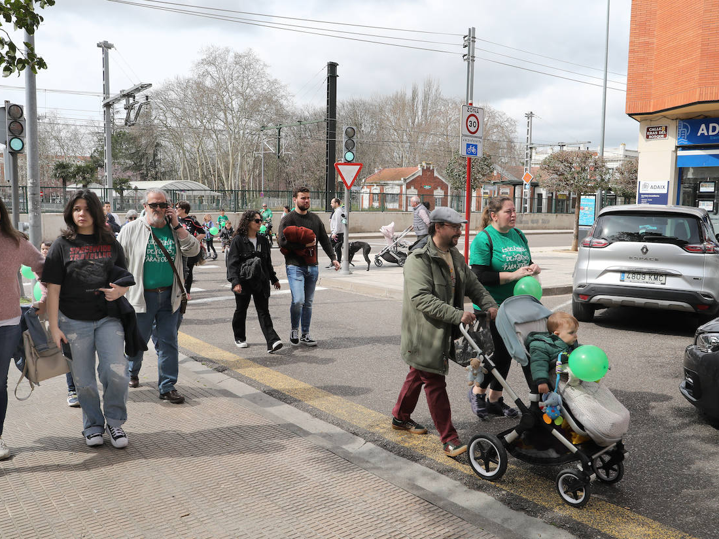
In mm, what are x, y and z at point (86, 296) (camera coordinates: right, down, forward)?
(-1812, 179, 4005)

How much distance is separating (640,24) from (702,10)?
2055mm

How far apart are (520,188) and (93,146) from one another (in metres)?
45.8

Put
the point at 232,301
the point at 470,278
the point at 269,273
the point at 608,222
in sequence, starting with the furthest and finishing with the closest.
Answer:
the point at 232,301, the point at 608,222, the point at 269,273, the point at 470,278

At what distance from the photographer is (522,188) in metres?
57.9

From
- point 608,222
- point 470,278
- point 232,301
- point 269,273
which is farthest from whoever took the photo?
point 232,301

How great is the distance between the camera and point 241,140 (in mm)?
55981

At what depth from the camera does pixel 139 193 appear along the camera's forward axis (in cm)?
2997

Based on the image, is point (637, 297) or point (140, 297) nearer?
point (140, 297)

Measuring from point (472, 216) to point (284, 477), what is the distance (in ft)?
131

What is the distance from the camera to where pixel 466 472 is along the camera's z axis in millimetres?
3876

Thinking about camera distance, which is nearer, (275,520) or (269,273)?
(275,520)

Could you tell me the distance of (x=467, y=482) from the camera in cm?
374

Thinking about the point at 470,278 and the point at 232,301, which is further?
the point at 232,301

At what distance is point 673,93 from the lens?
12526 millimetres

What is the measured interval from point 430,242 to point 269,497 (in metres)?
1.90

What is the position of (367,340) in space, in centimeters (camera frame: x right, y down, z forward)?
(10, 90, 770)

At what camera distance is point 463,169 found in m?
42.5

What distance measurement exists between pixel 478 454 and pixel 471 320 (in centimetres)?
86

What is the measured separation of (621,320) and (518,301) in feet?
19.7

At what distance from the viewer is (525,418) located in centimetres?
357

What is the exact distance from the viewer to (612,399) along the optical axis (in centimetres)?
348

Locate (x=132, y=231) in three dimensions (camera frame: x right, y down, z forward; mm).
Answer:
(-1854, -313, 4938)
